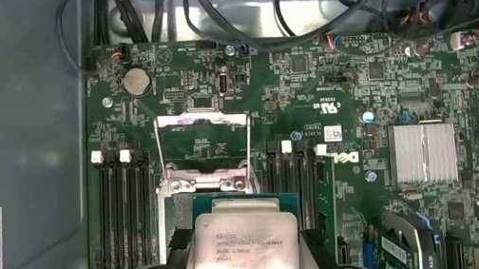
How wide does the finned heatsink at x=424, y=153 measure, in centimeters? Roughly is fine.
About 5 cm.

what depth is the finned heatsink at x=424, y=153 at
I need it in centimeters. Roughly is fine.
About 27 cm.

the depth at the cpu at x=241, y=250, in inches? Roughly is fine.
About 6 in.

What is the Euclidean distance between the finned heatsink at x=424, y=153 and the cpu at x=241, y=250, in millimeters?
About 178 mm.

